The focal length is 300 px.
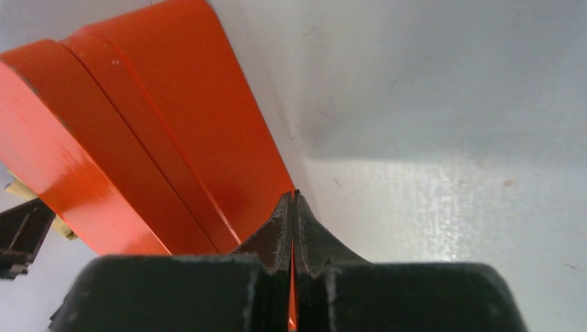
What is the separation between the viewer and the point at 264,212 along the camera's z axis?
16.1 centimetres

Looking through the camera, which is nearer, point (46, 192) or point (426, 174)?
point (426, 174)

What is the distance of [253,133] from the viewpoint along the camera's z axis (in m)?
0.152

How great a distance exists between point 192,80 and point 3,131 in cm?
10.0

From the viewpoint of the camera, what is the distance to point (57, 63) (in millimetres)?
90

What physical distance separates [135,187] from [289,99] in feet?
0.247

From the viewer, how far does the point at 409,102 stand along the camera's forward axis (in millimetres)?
112

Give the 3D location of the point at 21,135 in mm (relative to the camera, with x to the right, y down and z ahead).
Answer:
(-117, -13, 126)

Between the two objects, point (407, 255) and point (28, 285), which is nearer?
point (407, 255)

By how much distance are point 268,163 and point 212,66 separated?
57mm

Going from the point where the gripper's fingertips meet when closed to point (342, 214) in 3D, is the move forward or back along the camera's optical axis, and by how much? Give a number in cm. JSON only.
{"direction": "forward", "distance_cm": 2.5}

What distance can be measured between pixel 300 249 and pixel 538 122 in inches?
3.34

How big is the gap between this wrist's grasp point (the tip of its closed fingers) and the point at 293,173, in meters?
0.027

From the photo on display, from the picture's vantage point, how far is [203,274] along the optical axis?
3.3 cm

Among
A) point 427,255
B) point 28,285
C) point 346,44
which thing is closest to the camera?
point 346,44

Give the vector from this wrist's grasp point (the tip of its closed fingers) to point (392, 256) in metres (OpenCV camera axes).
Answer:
(0.058, 0.037, 0.026)

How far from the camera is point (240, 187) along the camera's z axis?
148mm

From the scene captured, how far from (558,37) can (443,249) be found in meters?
0.104

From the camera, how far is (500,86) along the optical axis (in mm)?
93

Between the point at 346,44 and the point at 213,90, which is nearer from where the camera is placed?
the point at 346,44

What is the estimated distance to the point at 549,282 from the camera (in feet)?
0.422

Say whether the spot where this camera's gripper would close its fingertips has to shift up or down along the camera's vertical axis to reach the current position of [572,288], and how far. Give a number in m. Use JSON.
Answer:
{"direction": "down", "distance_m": 0.035}

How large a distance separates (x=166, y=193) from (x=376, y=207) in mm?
102

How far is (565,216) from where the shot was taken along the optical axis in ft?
0.353

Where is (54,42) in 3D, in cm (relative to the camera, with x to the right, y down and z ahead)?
(-7.7, -4.0, 9.4)

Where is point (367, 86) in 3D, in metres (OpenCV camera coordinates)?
(0.028, -0.031, 0.116)

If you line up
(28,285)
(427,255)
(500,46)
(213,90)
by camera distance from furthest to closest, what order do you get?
(28,285) → (427,255) → (213,90) → (500,46)
